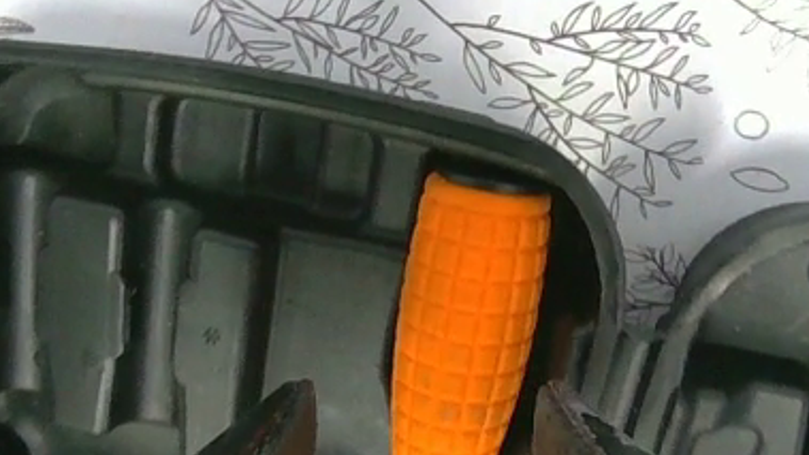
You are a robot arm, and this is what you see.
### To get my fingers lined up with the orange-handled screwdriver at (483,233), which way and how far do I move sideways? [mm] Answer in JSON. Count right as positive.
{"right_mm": 11}

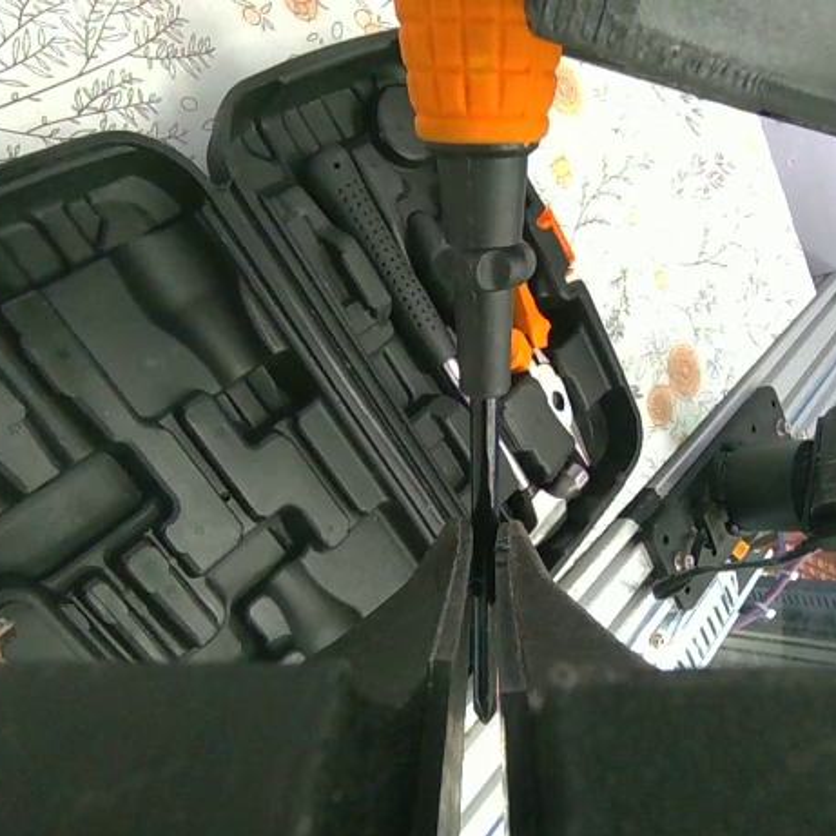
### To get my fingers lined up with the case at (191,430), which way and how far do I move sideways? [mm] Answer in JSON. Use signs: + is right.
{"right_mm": -105}

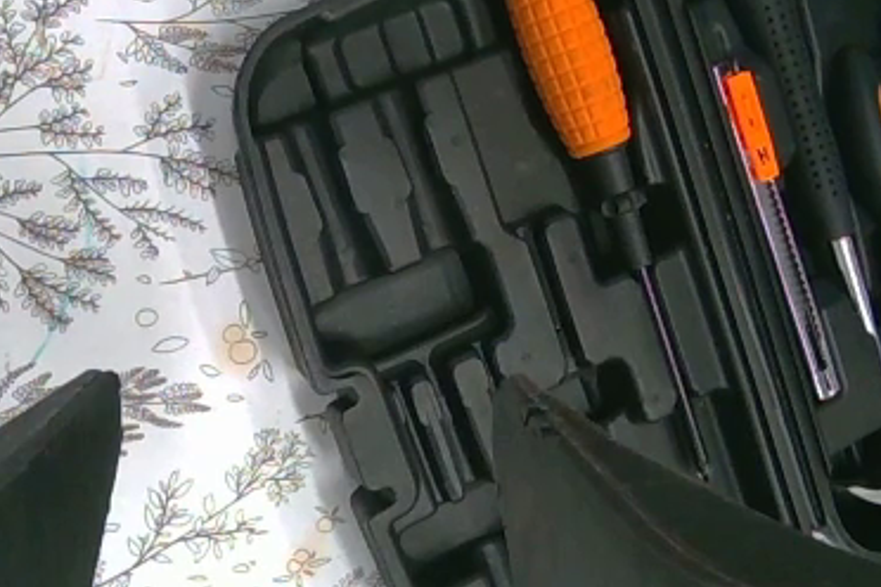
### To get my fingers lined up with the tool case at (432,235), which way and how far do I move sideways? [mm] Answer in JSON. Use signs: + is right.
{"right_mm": 38}

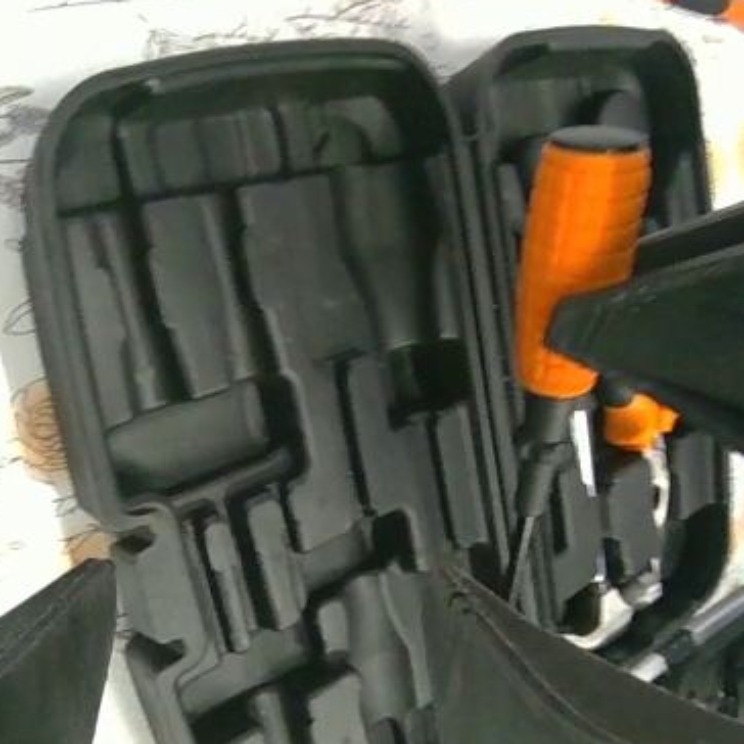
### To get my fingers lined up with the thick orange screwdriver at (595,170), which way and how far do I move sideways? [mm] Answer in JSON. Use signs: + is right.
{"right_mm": 73}

